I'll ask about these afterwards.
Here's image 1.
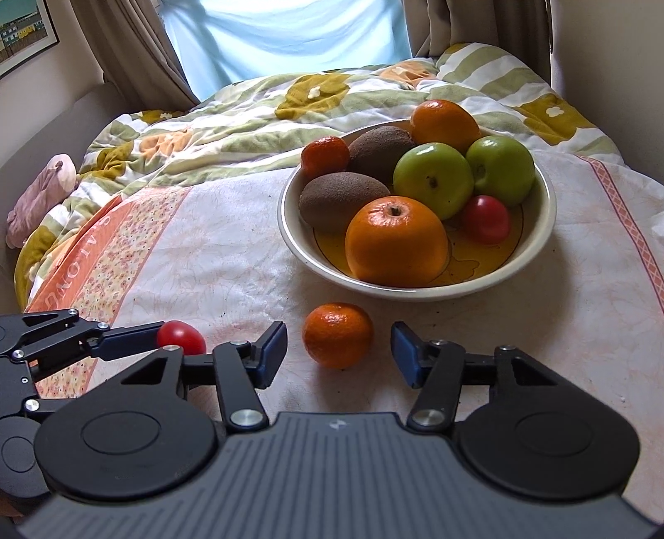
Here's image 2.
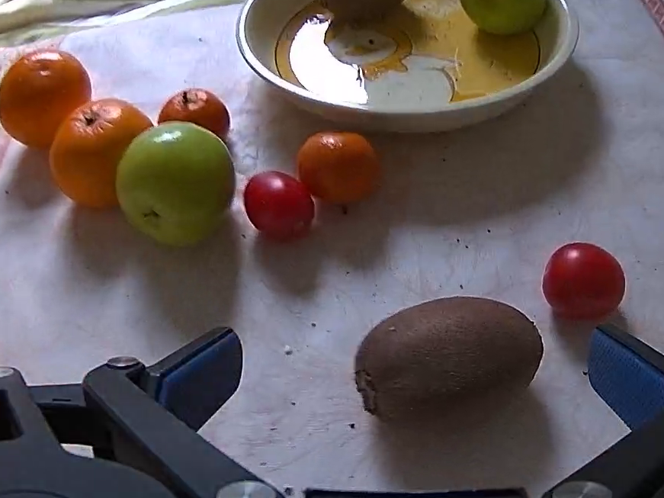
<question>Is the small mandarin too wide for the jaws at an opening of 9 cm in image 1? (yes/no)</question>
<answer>no</answer>
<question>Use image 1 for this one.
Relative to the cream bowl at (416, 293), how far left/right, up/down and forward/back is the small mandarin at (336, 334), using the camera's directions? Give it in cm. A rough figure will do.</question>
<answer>left: 4 cm, down: 2 cm, forward: 0 cm</answer>
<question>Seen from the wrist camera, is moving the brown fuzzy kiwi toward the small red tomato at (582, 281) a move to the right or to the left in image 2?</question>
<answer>right</answer>
